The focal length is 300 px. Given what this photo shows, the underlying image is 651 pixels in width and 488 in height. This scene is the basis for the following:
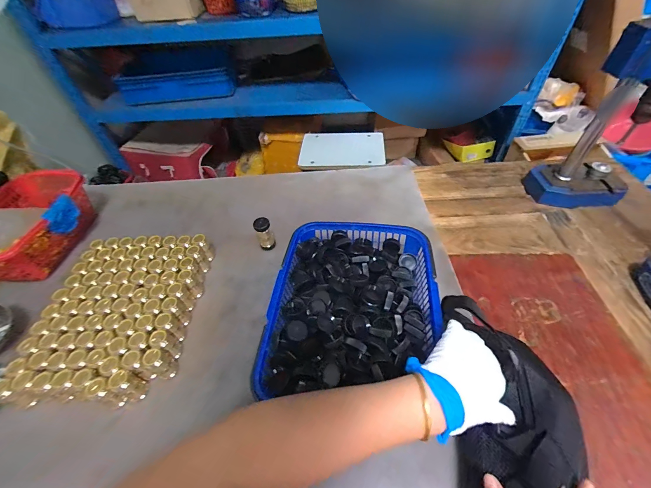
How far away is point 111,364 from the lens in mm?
470

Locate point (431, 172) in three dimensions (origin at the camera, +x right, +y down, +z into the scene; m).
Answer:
(0.304, -0.207, 0.852)

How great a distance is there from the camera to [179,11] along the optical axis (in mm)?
1108

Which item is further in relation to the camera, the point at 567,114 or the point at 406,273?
the point at 567,114

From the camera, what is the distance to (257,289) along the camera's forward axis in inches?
23.15

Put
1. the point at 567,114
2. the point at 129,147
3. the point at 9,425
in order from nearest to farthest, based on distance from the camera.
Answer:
the point at 9,425 → the point at 567,114 → the point at 129,147

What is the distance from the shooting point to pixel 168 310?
1.728 feet

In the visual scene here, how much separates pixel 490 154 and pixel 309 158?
100.4cm

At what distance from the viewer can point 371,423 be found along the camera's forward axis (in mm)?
263

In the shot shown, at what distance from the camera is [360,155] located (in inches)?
46.14

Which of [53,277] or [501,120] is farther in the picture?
[501,120]

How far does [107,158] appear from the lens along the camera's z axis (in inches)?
56.38

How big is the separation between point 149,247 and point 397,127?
1524 millimetres

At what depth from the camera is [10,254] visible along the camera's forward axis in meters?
0.590

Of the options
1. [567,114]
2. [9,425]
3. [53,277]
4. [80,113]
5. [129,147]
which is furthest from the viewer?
[129,147]

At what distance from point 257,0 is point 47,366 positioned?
121.4 centimetres

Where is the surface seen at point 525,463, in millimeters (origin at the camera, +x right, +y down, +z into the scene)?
(221, 243, 328)

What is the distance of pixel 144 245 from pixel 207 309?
0.201 metres

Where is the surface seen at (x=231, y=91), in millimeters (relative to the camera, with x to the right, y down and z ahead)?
(-454, -741, 1439)

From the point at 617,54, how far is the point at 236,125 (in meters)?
1.626

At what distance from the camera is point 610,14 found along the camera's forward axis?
3.166ft

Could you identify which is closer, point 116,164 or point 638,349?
point 638,349

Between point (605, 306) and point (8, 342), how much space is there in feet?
3.604
